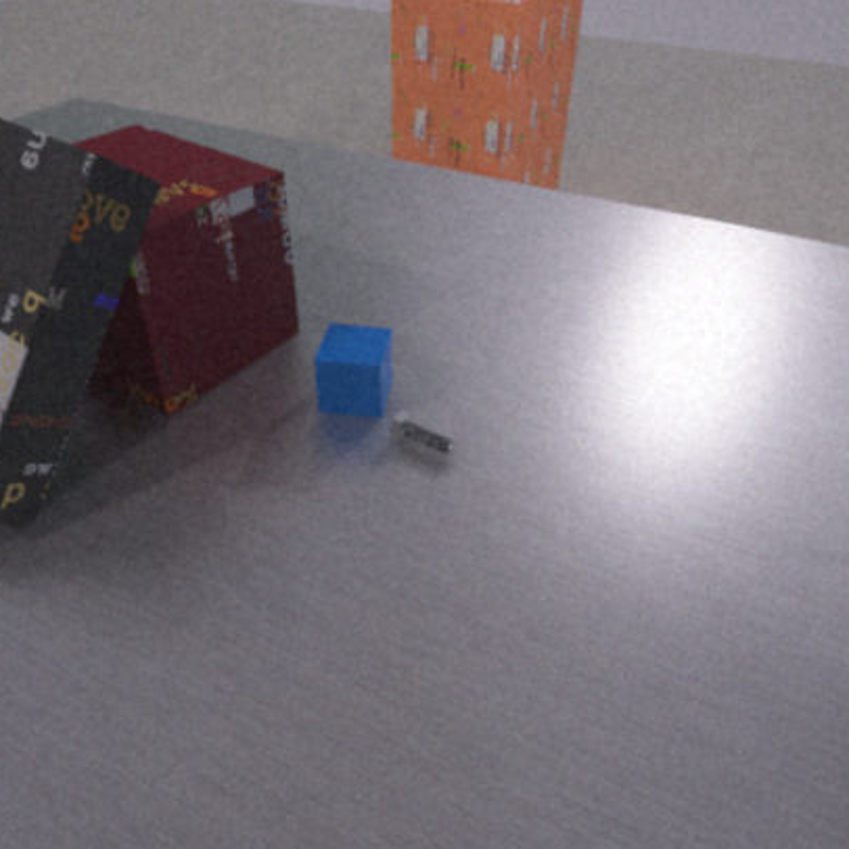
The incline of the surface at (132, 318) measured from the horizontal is 89°.
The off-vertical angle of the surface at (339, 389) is 0°.
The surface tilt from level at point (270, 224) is 90°.
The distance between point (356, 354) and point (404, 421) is 3 cm.
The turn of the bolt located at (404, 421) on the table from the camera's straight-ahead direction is 60°.
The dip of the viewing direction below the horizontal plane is 41°.
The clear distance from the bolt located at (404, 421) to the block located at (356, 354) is 1 cm.
